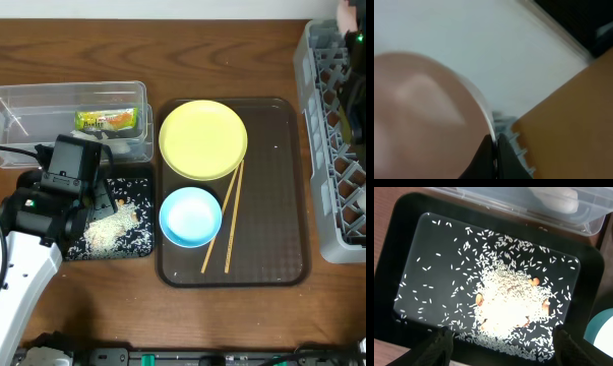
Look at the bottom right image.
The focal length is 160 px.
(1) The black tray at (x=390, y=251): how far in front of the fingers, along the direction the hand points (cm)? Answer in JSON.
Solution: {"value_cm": 12.7}
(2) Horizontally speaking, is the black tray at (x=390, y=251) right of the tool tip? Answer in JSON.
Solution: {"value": false}
